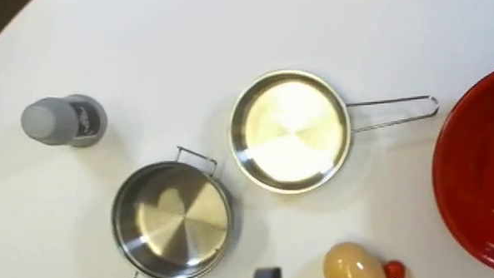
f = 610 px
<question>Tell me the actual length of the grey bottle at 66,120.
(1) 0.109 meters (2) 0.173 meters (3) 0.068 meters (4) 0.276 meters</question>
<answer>3</answer>
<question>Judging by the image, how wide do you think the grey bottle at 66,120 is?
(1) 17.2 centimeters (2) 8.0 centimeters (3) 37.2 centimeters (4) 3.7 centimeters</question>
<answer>4</answer>
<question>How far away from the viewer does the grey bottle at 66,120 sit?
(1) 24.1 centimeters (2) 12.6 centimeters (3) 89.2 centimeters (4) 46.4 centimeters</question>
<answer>4</answer>
